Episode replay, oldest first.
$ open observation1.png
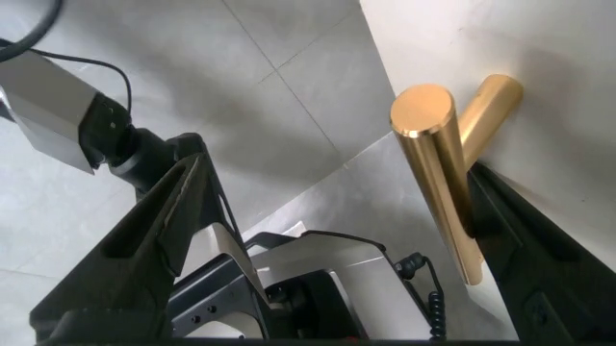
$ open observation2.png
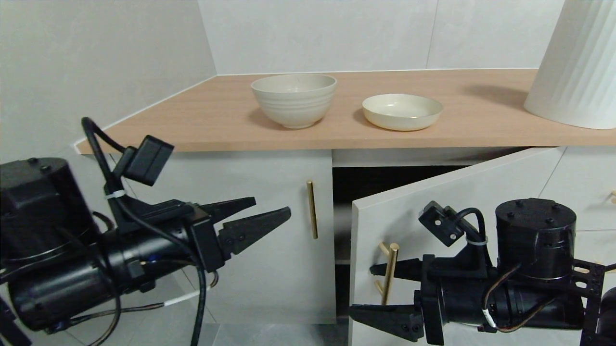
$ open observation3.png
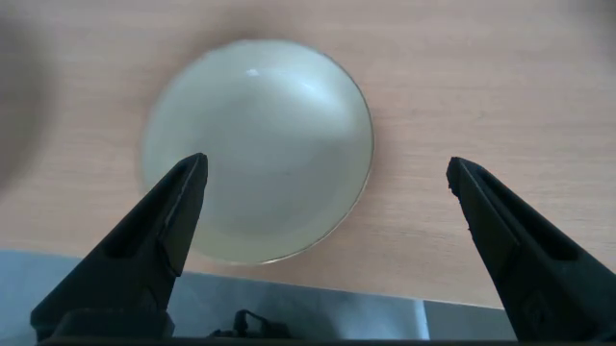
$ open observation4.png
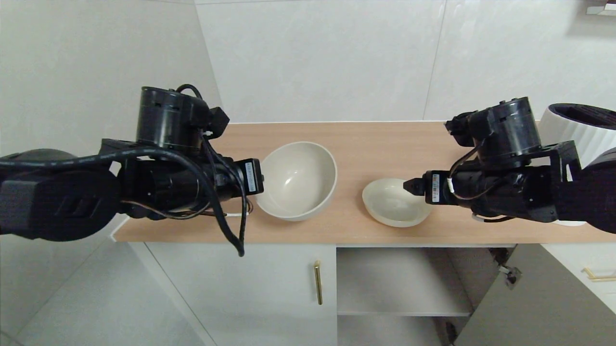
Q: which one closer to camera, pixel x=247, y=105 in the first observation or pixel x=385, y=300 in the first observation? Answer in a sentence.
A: Pixel x=247, y=105 in the first observation and pixel x=385, y=300 in the first observation differ in depth, and the closer of them is pixel x=385, y=300 in the first observation.
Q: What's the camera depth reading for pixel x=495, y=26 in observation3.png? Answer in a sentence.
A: From where the picture was taken, pixel x=495, y=26 in observation3.png is about 0.244 m away.
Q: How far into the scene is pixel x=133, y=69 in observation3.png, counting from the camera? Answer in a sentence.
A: The range from the camera to pixel x=133, y=69 in observation3.png is 0.272 m.
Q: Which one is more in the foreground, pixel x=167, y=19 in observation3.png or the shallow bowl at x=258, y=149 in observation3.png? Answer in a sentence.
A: Looking at pixel x=167, y=19 in observation3.png and the shallow bowl at x=258, y=149 in observation3.png, the camera sits closer to the shallow bowl at x=258, y=149 in observation3.png.
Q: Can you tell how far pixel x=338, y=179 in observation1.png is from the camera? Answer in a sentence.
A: Looking through the camera, pixel x=338, y=179 in observation1.png is about 0.895 m away.
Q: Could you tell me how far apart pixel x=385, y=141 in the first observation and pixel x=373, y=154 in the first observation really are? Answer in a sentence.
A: The real-world distance between pixel x=385, y=141 in the first observation and pixel x=373, y=154 in the first observation is approximately 0.049 m.
